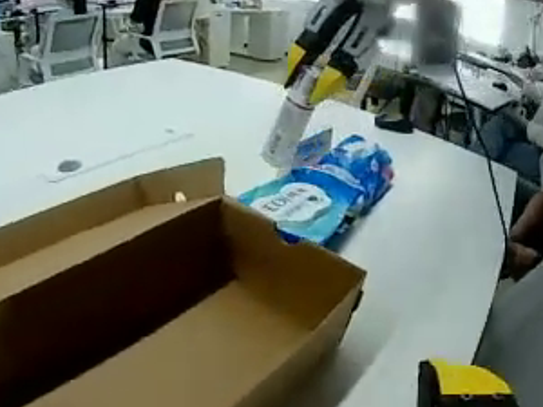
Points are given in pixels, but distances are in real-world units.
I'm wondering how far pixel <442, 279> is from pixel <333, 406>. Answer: 8.8 inches
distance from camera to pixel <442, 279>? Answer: 16.6 inches
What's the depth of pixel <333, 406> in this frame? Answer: 10.8 inches
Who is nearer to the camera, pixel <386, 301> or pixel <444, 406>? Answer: Pixel <444, 406>
